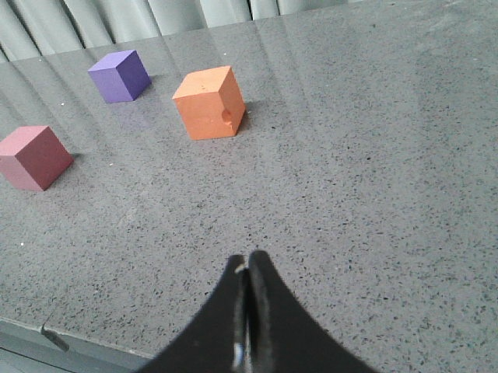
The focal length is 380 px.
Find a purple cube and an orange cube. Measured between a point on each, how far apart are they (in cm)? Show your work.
Purple cube: pixel (120, 75), depth: about 59.5 cm
Orange cube: pixel (210, 102), depth: about 43.2 cm
Gap across the image: about 16.9 cm
Depth gap = 59.5 - 43.2 = 16.3 cm
Straight-line distance = sqrt(gap across the image^2 + depth gap^2) = sqrt(16.9^2 + 16.3^2) = 23.5 cm
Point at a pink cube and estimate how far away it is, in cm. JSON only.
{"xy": [33, 157], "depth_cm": 47.0}
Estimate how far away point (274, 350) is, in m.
0.07
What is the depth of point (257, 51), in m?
0.63
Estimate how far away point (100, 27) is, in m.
0.89
